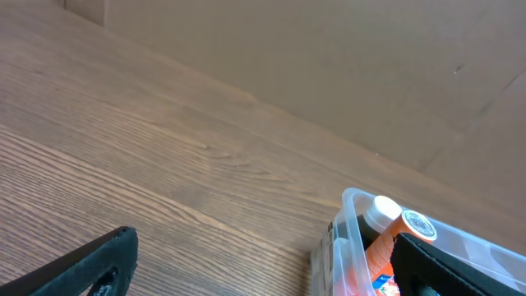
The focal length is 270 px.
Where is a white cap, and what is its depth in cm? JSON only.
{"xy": [384, 210], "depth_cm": 23.8}
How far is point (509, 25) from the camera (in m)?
0.46
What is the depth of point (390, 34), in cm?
49.9
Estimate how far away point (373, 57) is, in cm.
52.5
